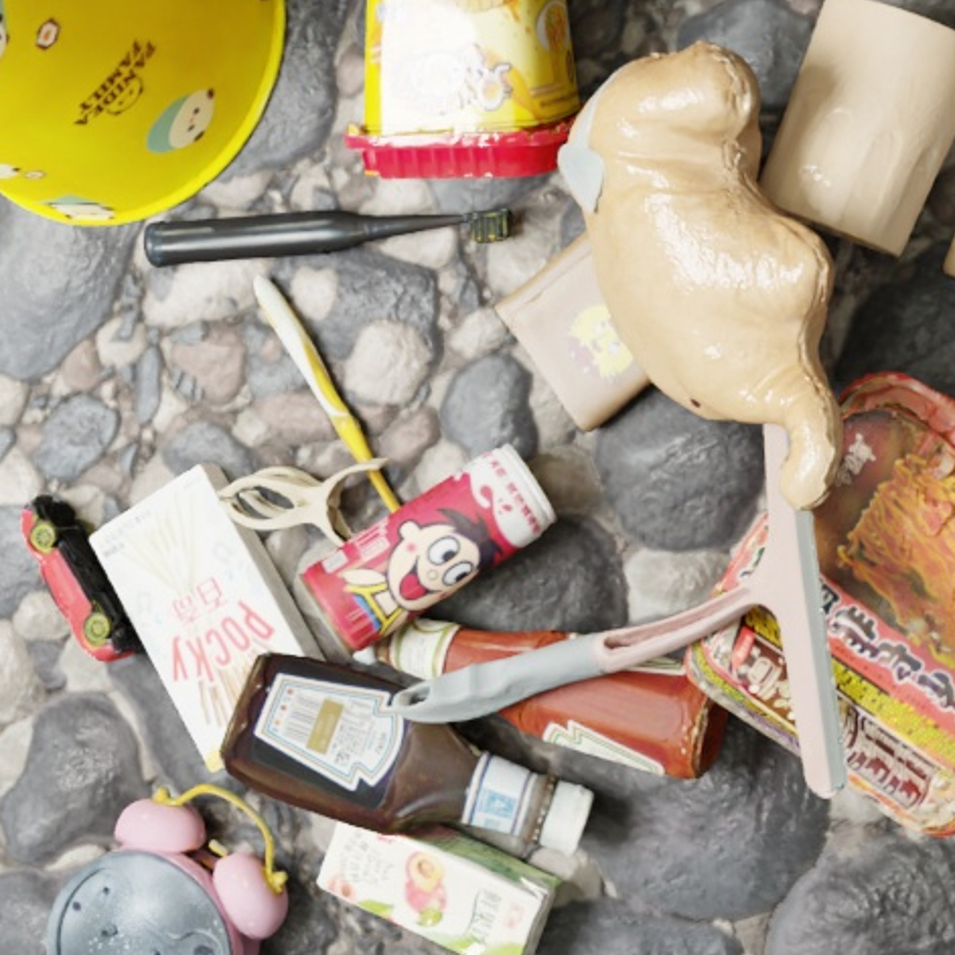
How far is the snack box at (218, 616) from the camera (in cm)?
105.8
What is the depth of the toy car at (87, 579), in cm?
107.2
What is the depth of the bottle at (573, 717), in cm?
98.4
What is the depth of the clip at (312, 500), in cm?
102.6
